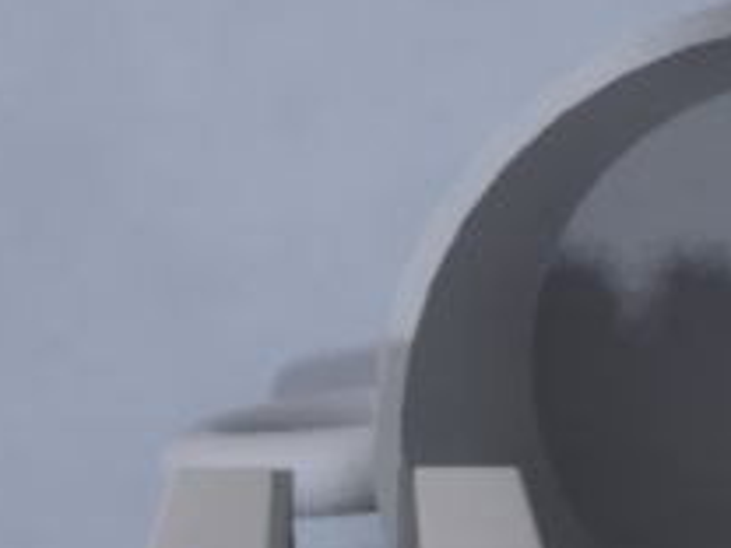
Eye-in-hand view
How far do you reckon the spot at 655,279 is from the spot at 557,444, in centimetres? 2.8cm
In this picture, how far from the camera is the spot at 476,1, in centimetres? 23.5cm
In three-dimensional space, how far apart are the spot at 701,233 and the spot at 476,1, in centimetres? 4.8cm
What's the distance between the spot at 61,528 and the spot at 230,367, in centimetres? 4.0cm
